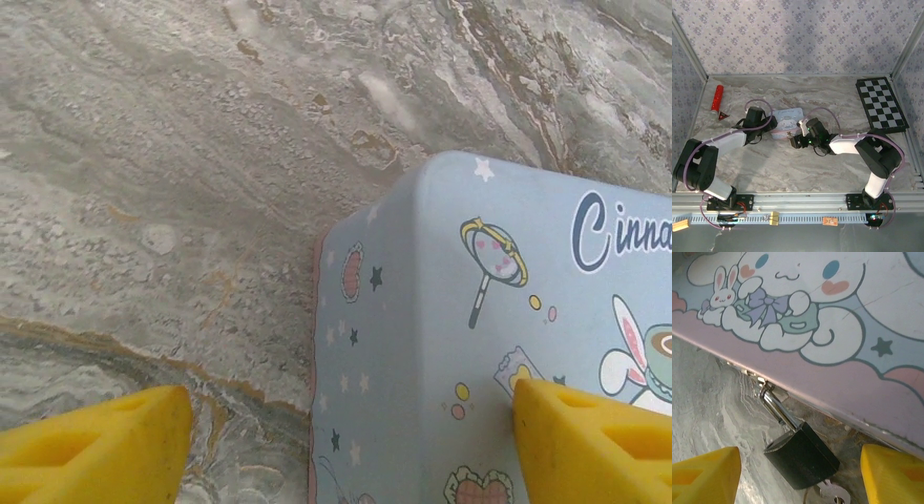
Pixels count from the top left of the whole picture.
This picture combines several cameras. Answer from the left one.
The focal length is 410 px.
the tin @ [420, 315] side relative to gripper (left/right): right
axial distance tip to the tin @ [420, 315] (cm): 0.7
